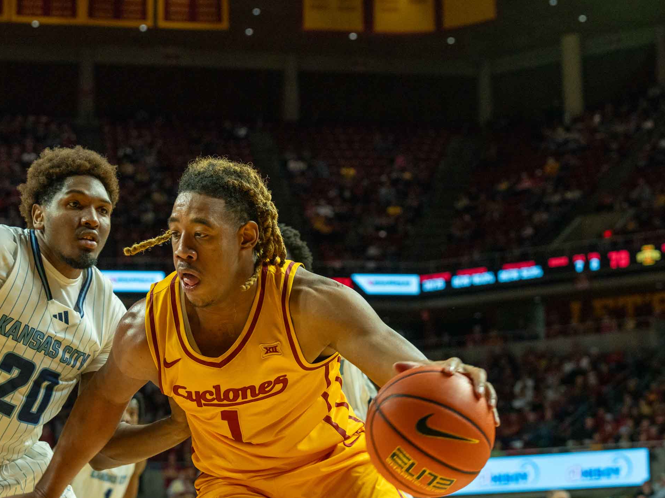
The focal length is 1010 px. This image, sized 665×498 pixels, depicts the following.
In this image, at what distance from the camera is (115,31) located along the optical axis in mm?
28704

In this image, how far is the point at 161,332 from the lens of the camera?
3.61 meters

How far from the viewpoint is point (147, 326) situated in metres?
3.65

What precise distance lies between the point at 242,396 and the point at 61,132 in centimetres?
2550

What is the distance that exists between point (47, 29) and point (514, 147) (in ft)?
44.9

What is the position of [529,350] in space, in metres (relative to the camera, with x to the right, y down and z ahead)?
(4.55, 2.35, 23.38)

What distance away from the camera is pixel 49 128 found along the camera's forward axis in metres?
27.9

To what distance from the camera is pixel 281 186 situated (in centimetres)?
2789

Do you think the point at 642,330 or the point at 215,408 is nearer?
the point at 215,408

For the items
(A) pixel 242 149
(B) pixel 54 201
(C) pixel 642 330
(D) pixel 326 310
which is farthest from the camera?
(A) pixel 242 149

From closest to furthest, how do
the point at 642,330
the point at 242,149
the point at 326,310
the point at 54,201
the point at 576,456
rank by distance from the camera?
the point at 326,310, the point at 54,201, the point at 576,456, the point at 642,330, the point at 242,149

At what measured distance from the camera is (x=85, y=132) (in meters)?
28.5

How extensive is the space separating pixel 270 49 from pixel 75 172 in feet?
89.2

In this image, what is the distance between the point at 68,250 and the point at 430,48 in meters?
27.2

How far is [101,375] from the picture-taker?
13.0 ft

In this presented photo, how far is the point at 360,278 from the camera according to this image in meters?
24.6

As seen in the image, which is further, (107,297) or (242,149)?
(242,149)

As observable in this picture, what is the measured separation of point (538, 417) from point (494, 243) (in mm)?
6284

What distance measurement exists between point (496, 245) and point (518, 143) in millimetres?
5369

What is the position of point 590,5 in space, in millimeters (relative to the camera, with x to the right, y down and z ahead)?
(6976, -6592, 27156)

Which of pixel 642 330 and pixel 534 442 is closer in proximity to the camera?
pixel 534 442

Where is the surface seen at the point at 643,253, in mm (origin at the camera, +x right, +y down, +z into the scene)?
(6966, 99, 22546)

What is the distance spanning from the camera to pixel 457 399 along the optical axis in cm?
297
